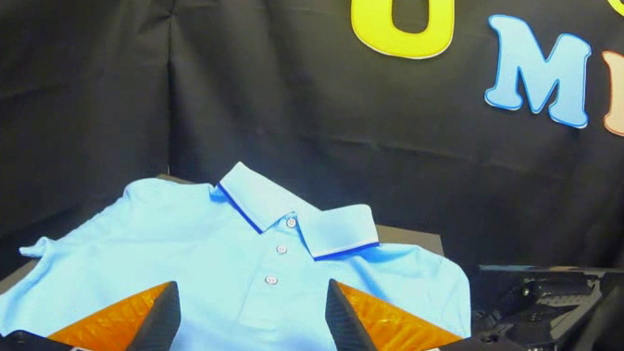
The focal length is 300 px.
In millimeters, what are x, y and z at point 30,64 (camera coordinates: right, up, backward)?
(-596, 282, -396)

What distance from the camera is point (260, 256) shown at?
10.04 inches

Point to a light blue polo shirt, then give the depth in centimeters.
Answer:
(255,286), 21.8 centimeters

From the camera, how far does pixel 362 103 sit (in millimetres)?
779

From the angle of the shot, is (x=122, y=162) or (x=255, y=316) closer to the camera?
(x=255, y=316)

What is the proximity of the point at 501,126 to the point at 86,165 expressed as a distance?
3.605 ft

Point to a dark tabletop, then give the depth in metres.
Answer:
[402,234], 0.341 metres

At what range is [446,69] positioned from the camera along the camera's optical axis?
70.1 cm

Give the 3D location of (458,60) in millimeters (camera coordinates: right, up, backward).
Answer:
(402, 338, -684)

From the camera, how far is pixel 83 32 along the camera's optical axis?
0.477 m

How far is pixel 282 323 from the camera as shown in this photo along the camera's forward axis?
18.5 cm

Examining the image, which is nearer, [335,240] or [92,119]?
[335,240]

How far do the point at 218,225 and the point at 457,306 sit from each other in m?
0.244

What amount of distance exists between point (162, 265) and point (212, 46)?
2.259 feet

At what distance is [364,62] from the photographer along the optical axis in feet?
2.417

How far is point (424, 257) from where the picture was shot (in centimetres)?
27.3

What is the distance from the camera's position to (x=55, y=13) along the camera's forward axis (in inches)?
15.34

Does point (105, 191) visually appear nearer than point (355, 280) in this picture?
No

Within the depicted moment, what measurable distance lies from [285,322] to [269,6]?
31.24 inches
